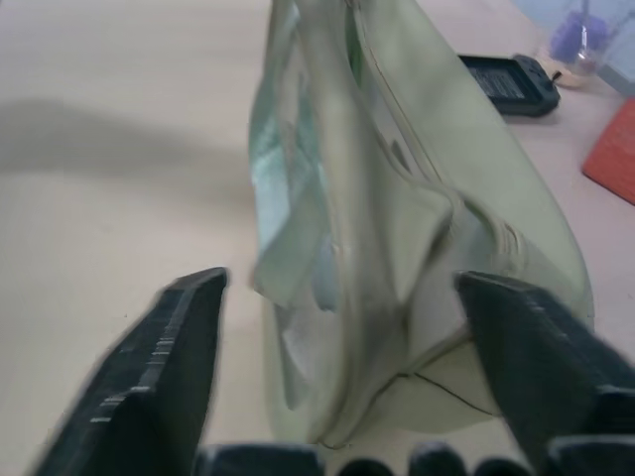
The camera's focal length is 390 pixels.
If I'm looking through this camera, how far away is the black controller at (x=506, y=83)? Answer: 46.7 cm
How far from the camera would you say the surface at (x=384, y=224) is? Answer: 10.2 cm
Need the closer of the surface at (x=168, y=362) and the surface at (x=473, y=332) to the camera. Answer: the surface at (x=168, y=362)
Next: the surface at (x=156, y=315) or the surface at (x=347, y=66), which is closer to the camera? Answer: the surface at (x=156, y=315)
